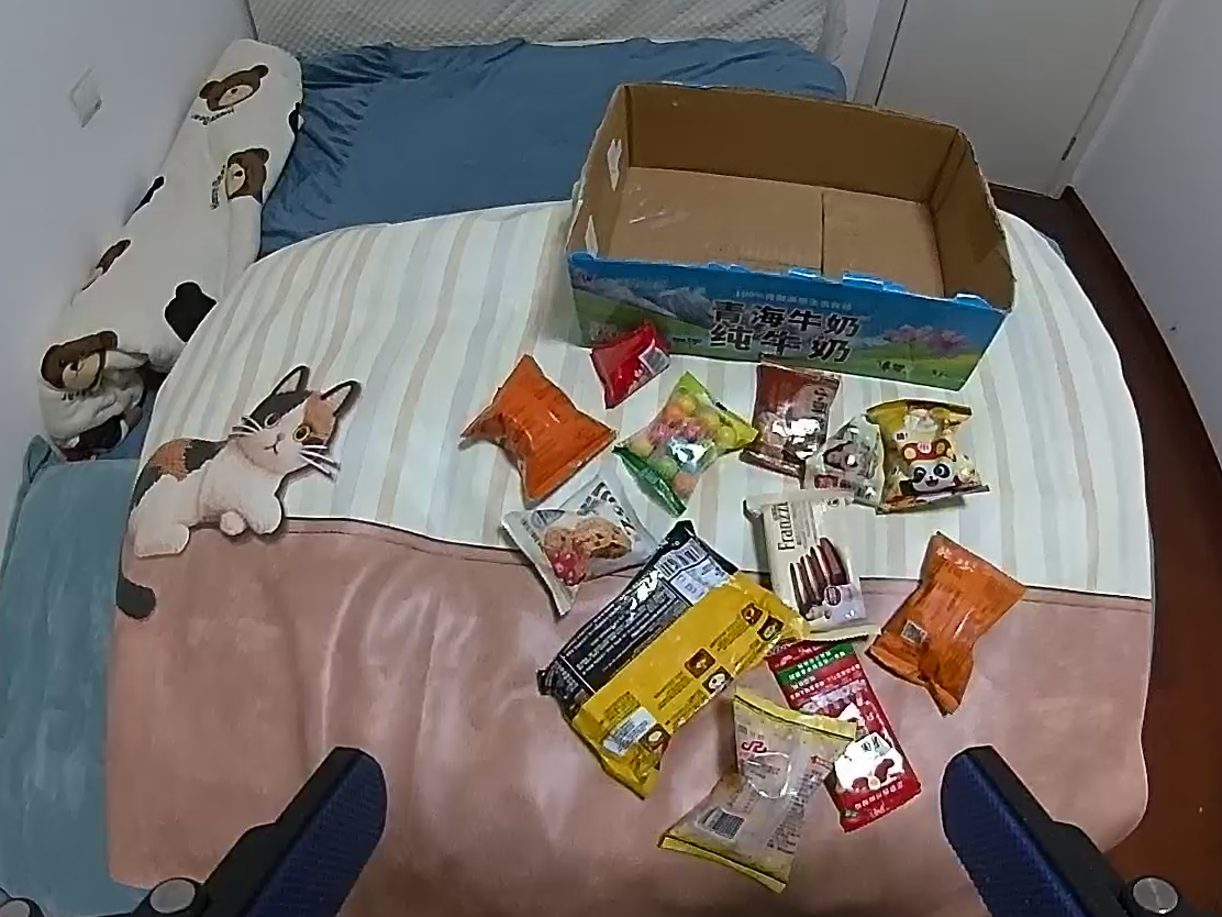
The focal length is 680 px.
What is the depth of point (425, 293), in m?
0.533
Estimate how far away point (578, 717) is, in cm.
43.1
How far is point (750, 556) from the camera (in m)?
0.472
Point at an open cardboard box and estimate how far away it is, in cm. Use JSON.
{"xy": [769, 330], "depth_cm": 46.7}
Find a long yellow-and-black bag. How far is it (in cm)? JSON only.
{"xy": [670, 654], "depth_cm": 43.9}
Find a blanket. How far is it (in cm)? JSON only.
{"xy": [352, 687], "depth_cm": 43.1}
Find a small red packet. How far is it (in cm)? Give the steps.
Pixel: (629, 360)
Opposite edges: (599, 378), (668, 349)
Apparent size = √((668 − 599)² + (378 − 349)²) = 75 px
Physical size ≈ 5.6 cm
Depth = focal length × physical size ÷ apparent size = 680 × 5.6 ÷ 75 = 50.8 cm
